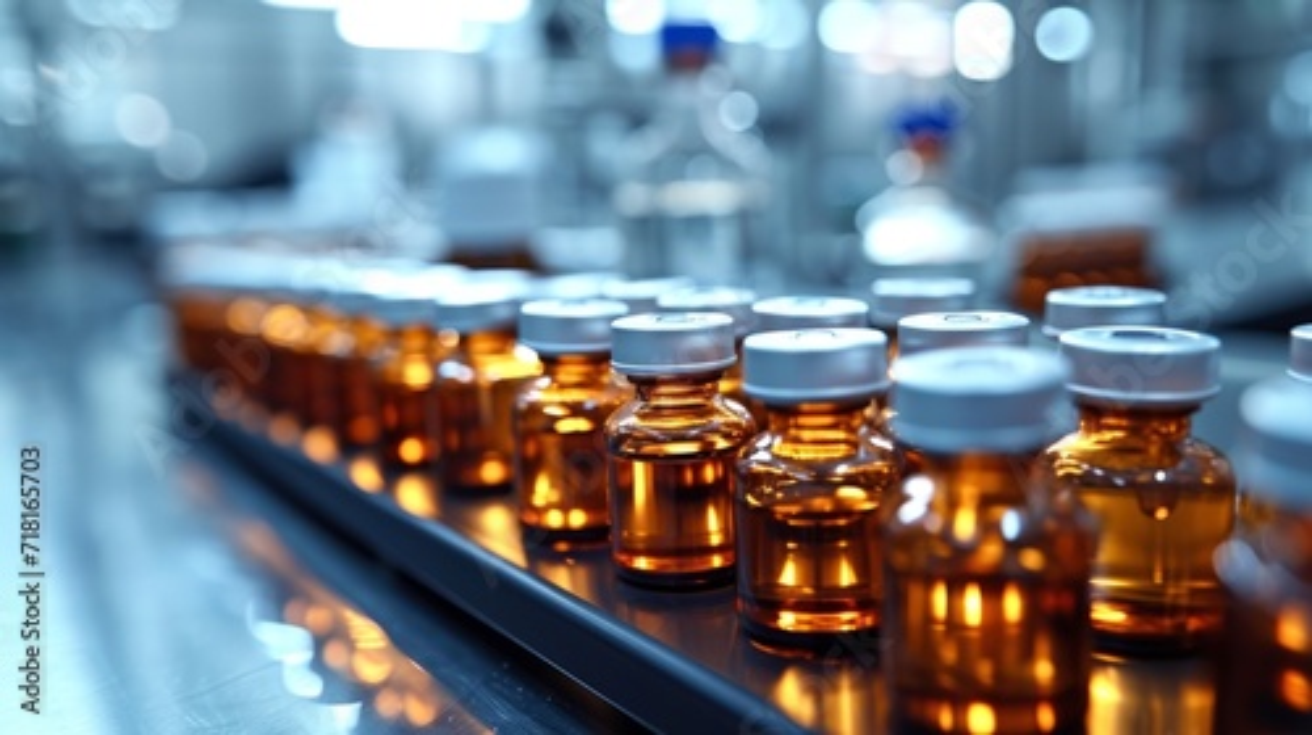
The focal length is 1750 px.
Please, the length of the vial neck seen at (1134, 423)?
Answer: 2.0 centimetres
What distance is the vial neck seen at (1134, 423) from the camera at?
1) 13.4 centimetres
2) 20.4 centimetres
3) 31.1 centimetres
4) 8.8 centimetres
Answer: 3
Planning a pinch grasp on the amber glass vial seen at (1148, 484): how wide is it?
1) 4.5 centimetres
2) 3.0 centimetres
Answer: 2
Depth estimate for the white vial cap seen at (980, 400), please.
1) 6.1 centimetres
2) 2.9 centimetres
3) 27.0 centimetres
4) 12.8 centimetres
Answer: 3
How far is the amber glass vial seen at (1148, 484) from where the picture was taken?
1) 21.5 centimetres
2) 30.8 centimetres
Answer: 2
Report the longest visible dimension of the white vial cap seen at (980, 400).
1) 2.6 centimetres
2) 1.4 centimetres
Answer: 1
